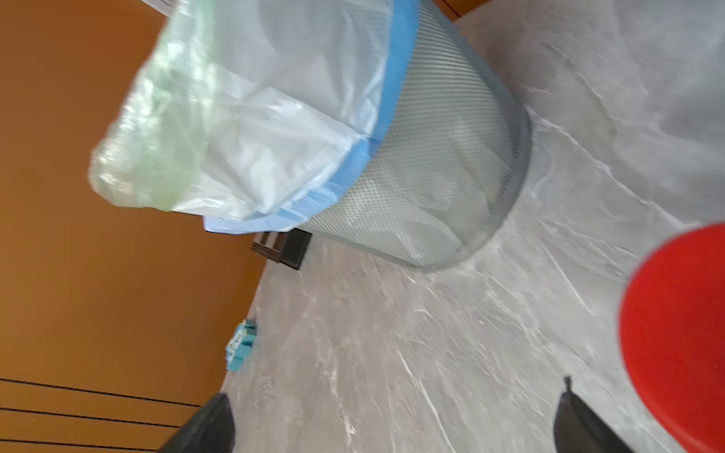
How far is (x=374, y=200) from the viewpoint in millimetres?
297

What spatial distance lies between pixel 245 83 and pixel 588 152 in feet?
0.861

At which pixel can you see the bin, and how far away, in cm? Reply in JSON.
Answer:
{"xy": [331, 91], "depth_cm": 22.6}

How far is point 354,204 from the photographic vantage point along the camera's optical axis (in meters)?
0.295

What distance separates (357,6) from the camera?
225 mm

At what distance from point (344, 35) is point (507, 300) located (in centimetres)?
22.7

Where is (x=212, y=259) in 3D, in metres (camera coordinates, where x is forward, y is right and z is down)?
(0.779, -0.281, 0.055)

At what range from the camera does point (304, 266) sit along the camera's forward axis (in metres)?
0.649

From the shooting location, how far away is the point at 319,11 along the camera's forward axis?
21.1 cm

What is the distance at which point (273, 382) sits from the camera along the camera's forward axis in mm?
595

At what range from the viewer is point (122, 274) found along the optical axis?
0.708 meters

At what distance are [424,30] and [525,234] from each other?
0.576 ft

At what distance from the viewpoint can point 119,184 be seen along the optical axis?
25.0 cm

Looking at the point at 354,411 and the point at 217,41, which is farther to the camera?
the point at 354,411

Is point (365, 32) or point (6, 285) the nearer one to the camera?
point (365, 32)

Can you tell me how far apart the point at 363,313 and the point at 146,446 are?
0.510 m

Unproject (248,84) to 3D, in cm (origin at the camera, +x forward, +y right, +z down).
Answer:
(20.4, -5.8, -6.9)
